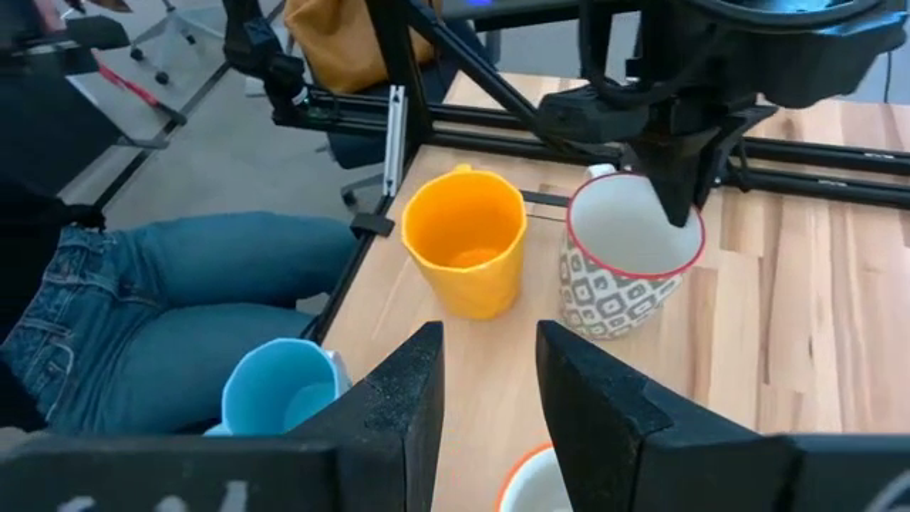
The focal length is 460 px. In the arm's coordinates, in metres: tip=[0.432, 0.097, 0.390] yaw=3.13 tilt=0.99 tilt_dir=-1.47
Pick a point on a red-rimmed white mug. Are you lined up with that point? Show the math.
Red-rimmed white mug: pixel (532, 492)
Where the gripper would land if lowered straight down: (515, 466)
Gap right in the image ≈ 0.007 m
Gap up in the image ≈ -0.011 m
Image right, in the arm's axes = (cos(yaw), sin(yaw)) = (cos(3.13), sin(3.13)) = (-1.000, 0.012)
Image up, in the arm's axes = (-sin(yaw), cos(yaw)) = (-0.012, -1.000)
Move = gap right × image right + gap up × image up = 0.007 × (-1.000, 0.012) + (-0.011) × (-0.012, -1.000) = (-0.007, 0.011) m
Goal = tip + move = (0.432, 0.097) + (-0.007, 0.011) = (0.425, 0.108) m
Distance to move = √((-0.007)² + 0.011²) = 0.013 m
Lined up (within 0.02 m)? 0.013 < 0.02, so yes
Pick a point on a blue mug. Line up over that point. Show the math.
Blue mug: pixel (289, 379)
Where the gripper would land if lowered straight down: (515, 466)
Gap right in the image ≈ -0.191 m
Gap up in the image ≈ 0.098 m
Image right, in the arm's axes = (cos(yaw), sin(yaw)) = (cos(3.13), sin(3.13)) = (-1.000, 0.012)
Image up, in the arm's axes = (-sin(yaw), cos(yaw)) = (-0.012, -1.000)
Move = gap right × image right + gap up × image up = -0.191 × (-1.000, 0.012) + 0.098 × (-0.012, -1.000) = (0.190, -0.100) m
Goal = tip + move = (0.432, 0.097) + (0.190, -0.100) = (0.622, -0.003) m
Distance to move = √(0.190² + (-0.100)²) = 0.215 m
Lined up to begin with (within 0.02 m)? 0.215 ≥ 0.02, so no
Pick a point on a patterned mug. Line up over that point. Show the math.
Patterned mug: pixel (627, 253)
Where the gripper would land if lowered straight down: (515, 466)
Gap right in the image ≈ 0.085 m
Gap up in the image ≈ 0.138 m
Image right, in the arm's axes = (cos(yaw), sin(yaw)) = (cos(3.13), sin(3.13)) = (-1.000, 0.012)
Image up, in the arm's axes = (-sin(yaw), cos(yaw)) = (-0.012, -1.000)
Move = gap right × image right + gap up × image up = 0.085 × (-1.000, 0.012) + 0.138 × (-0.012, -1.000) = (-0.087, -0.137) m
Goal = tip + move = (0.432, 0.097) + (-0.087, -0.137) = (0.345, -0.040) m
Distance to move = √((-0.087)² + (-0.137)²) = 0.162 m
Lined up to begin with (within 0.02 m)? 0.162 ≥ 0.02, so no
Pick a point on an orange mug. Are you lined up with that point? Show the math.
Orange mug: pixel (462, 219)
Where the gripper would land if lowered straight down: (515, 466)
Gap right in the image ≈ -0.028 m
Gap up in the image ≈ 0.190 m
Image right, in the arm's axes = (cos(yaw), sin(yaw)) = (cos(3.13), sin(3.13)) = (-1.000, 0.012)
Image up, in the arm's axes = (-sin(yaw), cos(yaw)) = (-0.012, -1.000)
Move = gap right × image right + gap up × image up = -0.028 × (-1.000, 0.012) + 0.190 × (-0.012, -1.000) = (0.026, -0.190) m
Goal = tip + move = (0.432, 0.097) + (0.026, -0.190) = (0.458, -0.093) m
Distance to move = √(0.026² + (-0.190)²) = 0.192 m
Lined up (within 0.02 m)? 0.192 ≥ 0.02, so no
